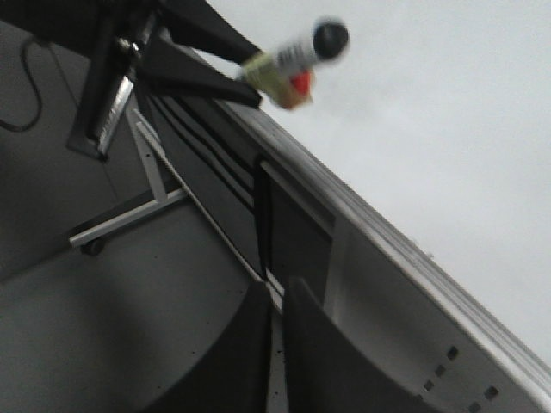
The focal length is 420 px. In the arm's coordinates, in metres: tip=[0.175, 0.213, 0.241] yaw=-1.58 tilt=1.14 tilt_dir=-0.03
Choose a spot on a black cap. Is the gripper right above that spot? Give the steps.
Black cap: at (331, 33)
Spot straight below the gripper: (281, 312)
Gap right in the picture ≈ 0.026 m
Gap up in the picture ≈ 0.121 m
Picture right, in the arm's axes = (cos(yaw), sin(yaw)) = (cos(-1.58), sin(-1.58)) = (-0.009, -1.000)
Picture up, in the arm's axes = (-sin(yaw), cos(yaw)) = (1.000, -0.009)
Move = gap right * picture right + gap up * picture up = 0.026 * (-0.009, -1.000) + 0.121 * (1.000, -0.009) = (0.121, -0.027) m
Goal = tip + move = (0.175, 0.213) + (0.121, -0.027) = (0.296, 0.186) m
Length of the move = sqrt(0.121^2 + (-0.027)^2) = 0.124 m
Lined up (within 0.02 m)? 0.124 >= 0.02, so no
